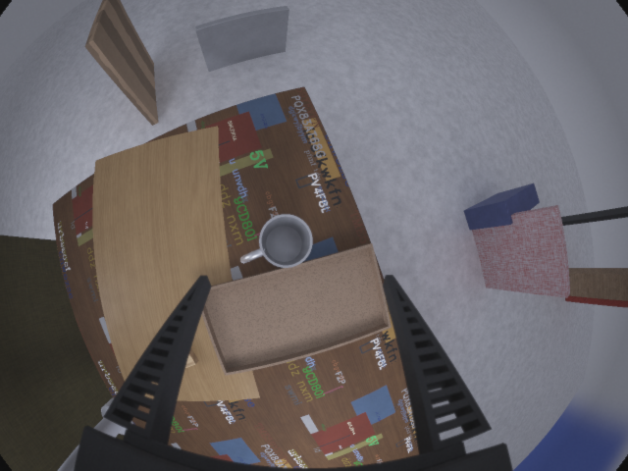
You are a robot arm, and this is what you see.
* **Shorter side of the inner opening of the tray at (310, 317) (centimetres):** 15.1
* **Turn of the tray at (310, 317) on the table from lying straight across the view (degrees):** 15
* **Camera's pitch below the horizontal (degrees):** 81
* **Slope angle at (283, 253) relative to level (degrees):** 0
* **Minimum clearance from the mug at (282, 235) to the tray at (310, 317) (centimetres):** 0.5
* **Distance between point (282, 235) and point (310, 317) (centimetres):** 15.2
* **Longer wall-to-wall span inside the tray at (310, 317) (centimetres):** 30.4
